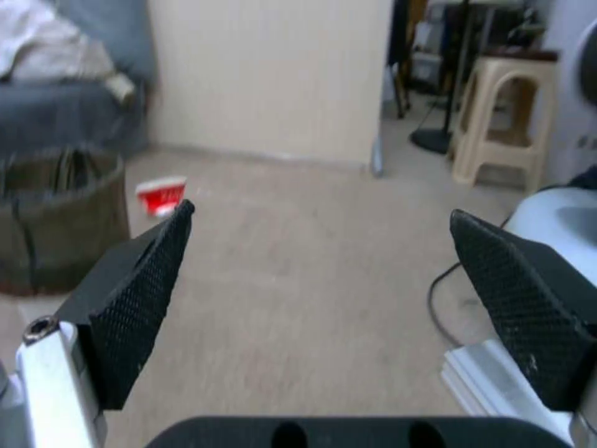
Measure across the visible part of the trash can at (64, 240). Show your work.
Real size ≈ 27.5 cm
Opposite edges: (64, 149), (64, 291)
Apparent size = 291 - 149 = 142 px
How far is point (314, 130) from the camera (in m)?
1.537
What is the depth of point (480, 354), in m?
0.578
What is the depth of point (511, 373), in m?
0.555
